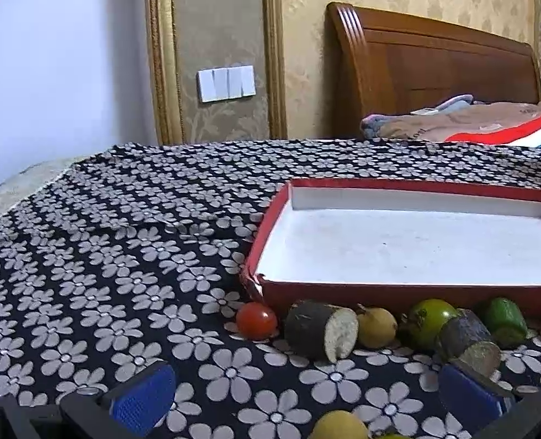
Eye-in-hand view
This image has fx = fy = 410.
**Question:** Work out how far the point at 68,4 is from the camera's viewpoint. (Unit: centimetres) Reply in plain English.
**Answer:** Relative to the camera, the point at 68,4 sits at a depth of 87.6cm.

**Question:** What distance separates the point at 434,74 from the point at 299,213 (centimetres)? Reply in plain English.
**Answer:** The Euclidean distance from the point at 434,74 to the point at 299,213 measures 141.2cm.

**Question:** So is the point at 12,259 further from the camera than 20cm, would you say?
**Answer:** Yes.

**Question:** Ranking the point at 86,53 and the point at 437,40 by distance from the camera, which comes out farther? Reply in plain English.
**Answer:** When the point at 86,53 and the point at 437,40 are compared by camera distance, the farther is the point at 437,40.

**Question:** Is the point at 434,74 more distant from the camera than 90cm?
**Answer:** Yes.

**Question:** Depth to the point at 538,8, please. (Unit: centimetres) Reply in plain English.
**Answer:** The photo places the point at 538,8 at a depth of 215.8cm.

**Question:** How far is the point at 299,213 from me, looking through this camera (centimetres)? Reply in plain English.
**Answer:** The point at 299,213 has a depth from the camera of 44.3cm.

